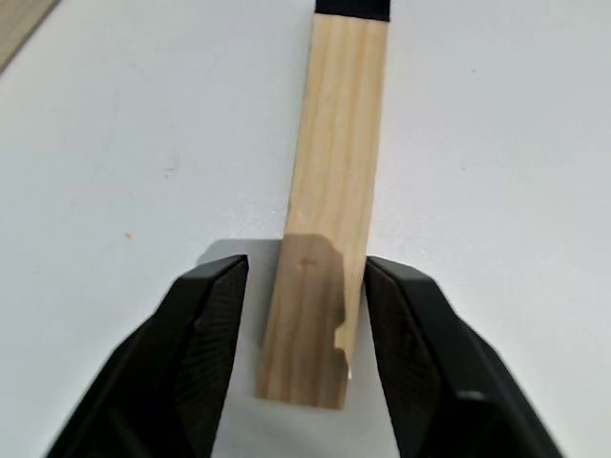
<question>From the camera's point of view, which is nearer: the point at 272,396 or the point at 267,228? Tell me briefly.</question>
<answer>the point at 272,396</answer>
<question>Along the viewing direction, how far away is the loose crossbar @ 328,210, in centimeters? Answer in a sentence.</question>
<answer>The depth is 9.7 centimeters.</answer>
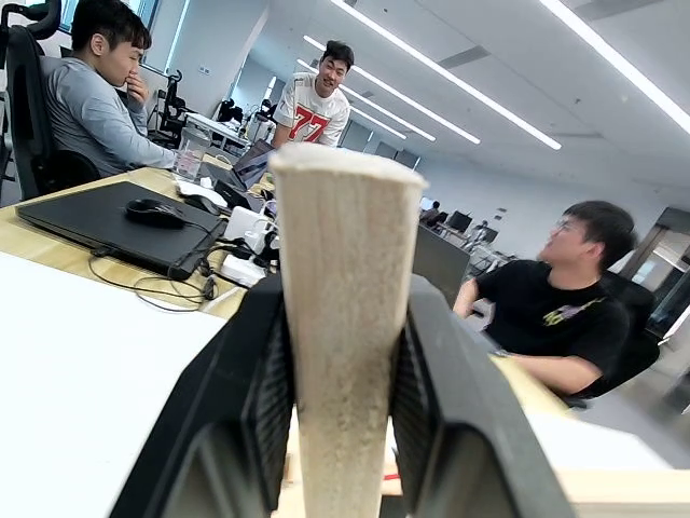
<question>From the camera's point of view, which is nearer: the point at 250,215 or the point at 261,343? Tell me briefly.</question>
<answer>the point at 261,343</answer>
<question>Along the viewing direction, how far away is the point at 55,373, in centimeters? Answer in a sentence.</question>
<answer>The depth is 30.6 centimeters.</answer>
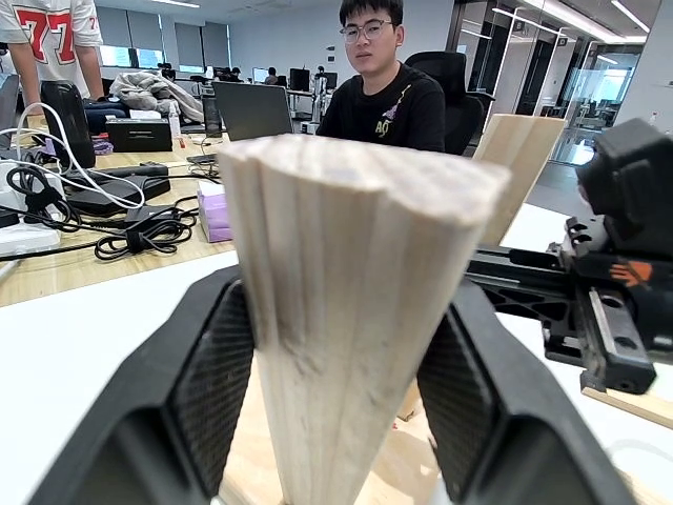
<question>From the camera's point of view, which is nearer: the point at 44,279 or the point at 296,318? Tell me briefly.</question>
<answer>the point at 296,318</answer>
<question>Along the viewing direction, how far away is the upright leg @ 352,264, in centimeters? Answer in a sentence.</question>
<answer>The depth is 5.7 centimeters.</answer>
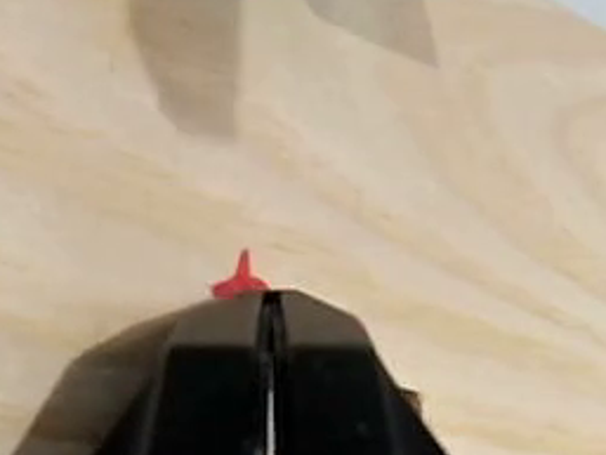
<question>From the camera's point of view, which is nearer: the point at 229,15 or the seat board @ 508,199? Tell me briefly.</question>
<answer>the point at 229,15</answer>
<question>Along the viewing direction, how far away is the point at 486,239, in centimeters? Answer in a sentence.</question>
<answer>The depth is 14.3 centimeters.</answer>
